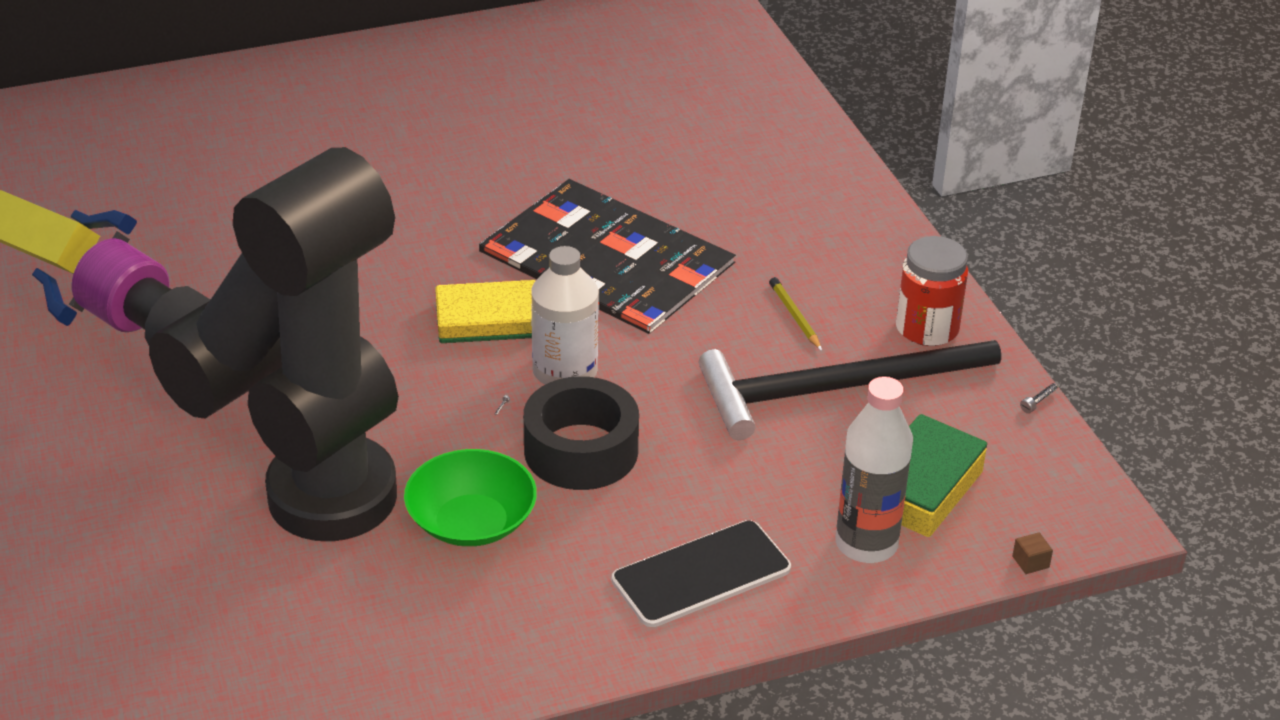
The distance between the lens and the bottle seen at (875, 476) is 6.2 feet.
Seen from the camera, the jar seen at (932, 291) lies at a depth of 7.1 feet.
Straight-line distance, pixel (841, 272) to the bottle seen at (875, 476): 1.5 feet.
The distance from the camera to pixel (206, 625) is 6.2 feet.
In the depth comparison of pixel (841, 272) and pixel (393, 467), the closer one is pixel (393, 467).
